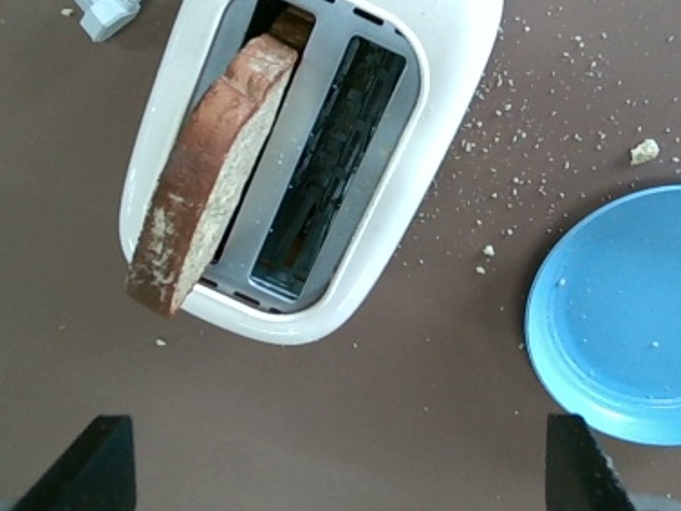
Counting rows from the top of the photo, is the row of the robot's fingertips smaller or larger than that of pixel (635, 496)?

smaller

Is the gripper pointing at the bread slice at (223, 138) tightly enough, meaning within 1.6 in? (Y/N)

N

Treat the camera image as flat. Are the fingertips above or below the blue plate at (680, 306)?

below

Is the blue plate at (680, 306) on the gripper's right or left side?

right

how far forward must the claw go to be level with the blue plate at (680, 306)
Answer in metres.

0.312 m

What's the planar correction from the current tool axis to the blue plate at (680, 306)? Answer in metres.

right: 0.211 m and down: 0.062 m

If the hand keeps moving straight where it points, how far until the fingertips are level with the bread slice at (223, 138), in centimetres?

8.0 cm

